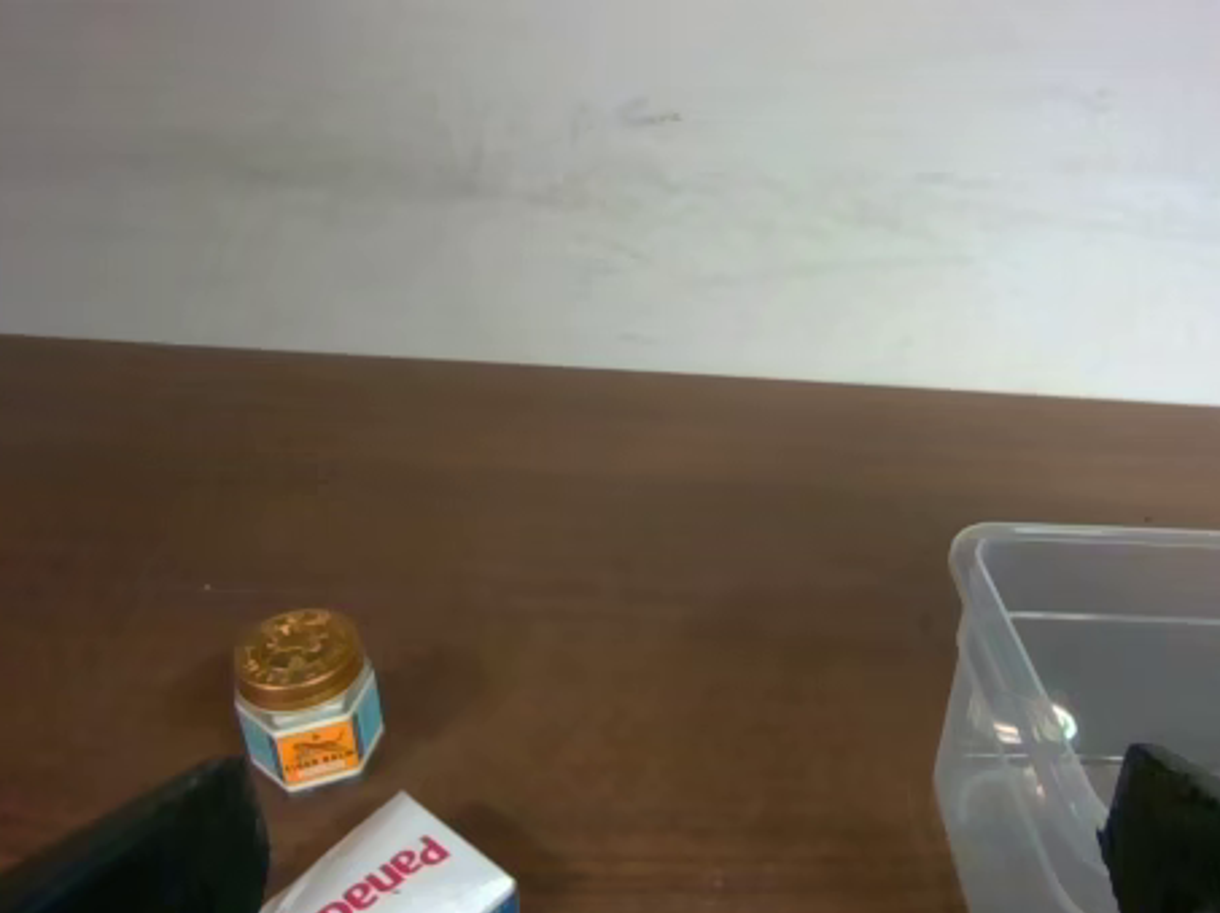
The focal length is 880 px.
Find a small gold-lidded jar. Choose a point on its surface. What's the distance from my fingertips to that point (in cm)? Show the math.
Where the fingertips would meet: at (686, 796), depth ≈ 9.5 cm
Small gold-lidded jar: at (305, 674), depth ≈ 27.2 cm
Forward = object depth − fingertip depth = 27.2 − 9.5 = 17.7 cm
Right of the fingertips ≈ -12.1 cm
Down from the fingertips ≈ 2.5 cm
Straight-line distance = √(forward² + right² + down²) = √(17.7² + (-12.1)² + 2.5²) = 21.6 cm
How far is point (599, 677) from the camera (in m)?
0.353
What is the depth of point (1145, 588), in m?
0.283
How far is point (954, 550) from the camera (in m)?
0.274
